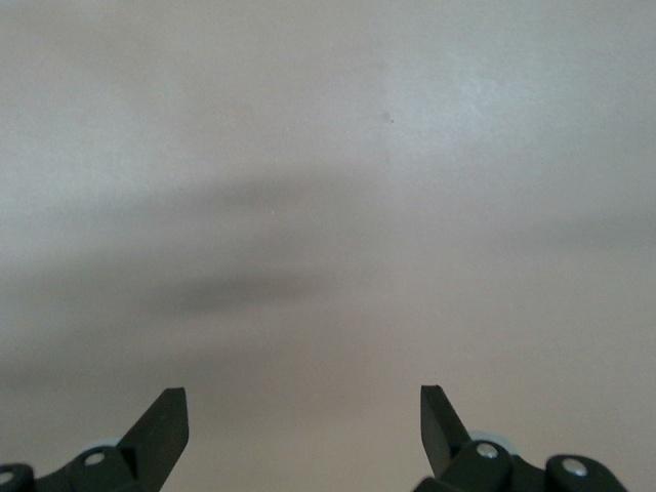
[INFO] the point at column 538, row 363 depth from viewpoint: 0.468 m
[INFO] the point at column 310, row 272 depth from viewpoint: 0.452 m
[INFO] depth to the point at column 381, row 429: 0.497 m
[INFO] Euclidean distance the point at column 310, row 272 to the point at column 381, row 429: 0.225 m
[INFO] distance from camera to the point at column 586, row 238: 0.430 m
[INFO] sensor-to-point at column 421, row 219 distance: 0.434 m
